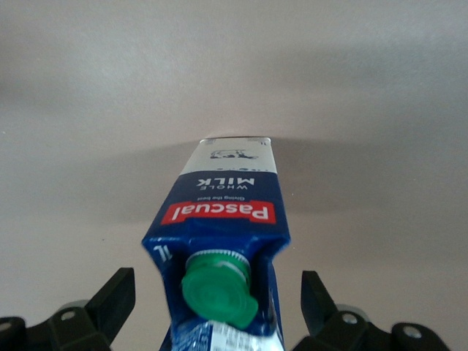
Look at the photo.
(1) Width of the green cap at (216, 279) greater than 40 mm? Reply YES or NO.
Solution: NO
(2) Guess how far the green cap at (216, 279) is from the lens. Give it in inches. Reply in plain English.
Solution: From the lens, the green cap at (216, 279) is about 4.7 in away.
